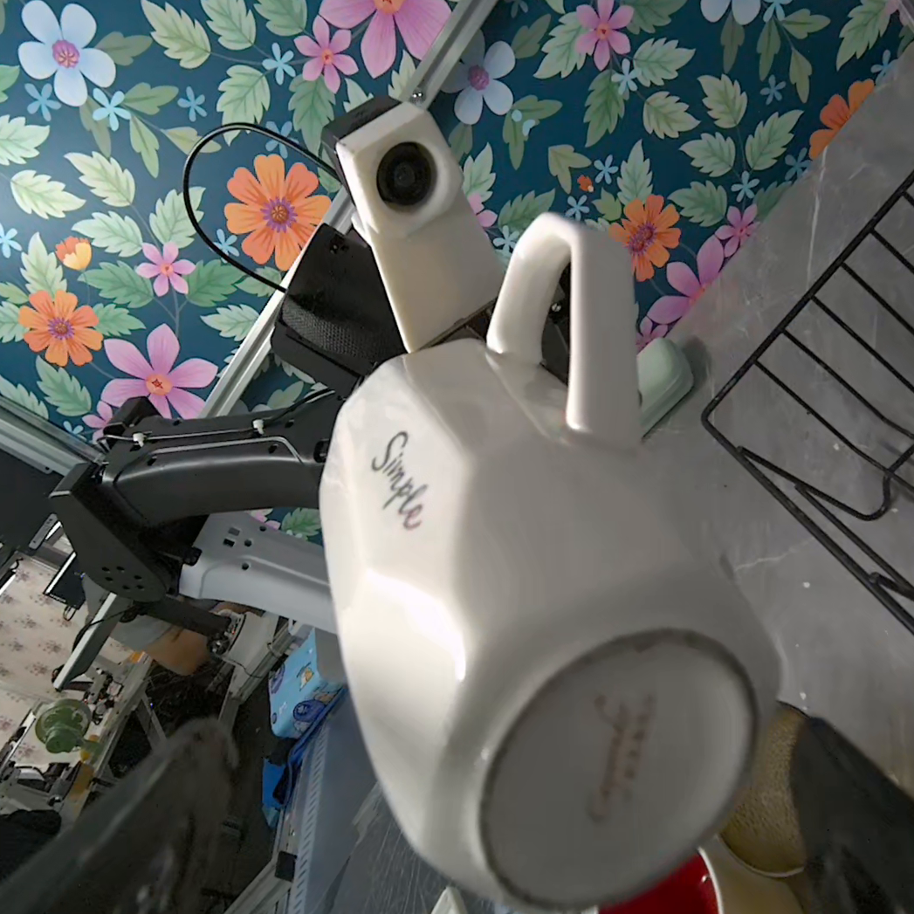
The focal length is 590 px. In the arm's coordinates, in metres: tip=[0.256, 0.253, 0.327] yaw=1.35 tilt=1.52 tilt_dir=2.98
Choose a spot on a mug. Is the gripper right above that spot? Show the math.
Mug: pixel (563, 664)
Going straight down, the gripper lands at: (494, 747)
Offset right in the picture ~ 0.025 m
Offset up in the picture ~ -0.005 m (as if seen from straight overhead; perspective puts the point's pixel above the landing spot)
Picture right, in the arm's axes = (cos(yaw), sin(yaw)) = (cos(1.35), sin(1.35)) = (0.219, 0.976)
Picture up, in the arm's axes = (-sin(yaw), cos(yaw)) = (-0.976, 0.219)
Move = offset right * picture right + offset up * picture up = 0.025 * (0.219, 0.976) + (-0.005) * (-0.976, 0.219) = (0.010, 0.023) m
New position = tip + move = (0.256, 0.253) + (0.010, 0.023) = (0.266, 0.276) m
Distance to move = sqrt(0.010**2 + 0.023**2) = 0.025 m
Lined up (within 0.02 m)? 0.025 >= 0.02, so no
